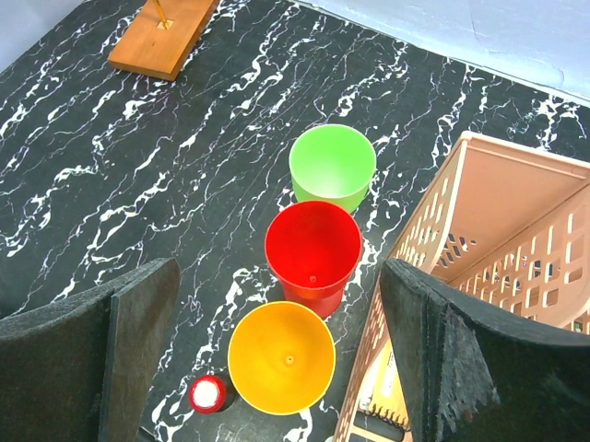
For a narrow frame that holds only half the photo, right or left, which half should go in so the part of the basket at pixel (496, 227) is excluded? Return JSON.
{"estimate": "left"}
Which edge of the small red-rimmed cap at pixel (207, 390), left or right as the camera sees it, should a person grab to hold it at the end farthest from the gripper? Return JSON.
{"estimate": "left"}
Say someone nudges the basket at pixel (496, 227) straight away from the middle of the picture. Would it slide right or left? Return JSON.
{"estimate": "right"}
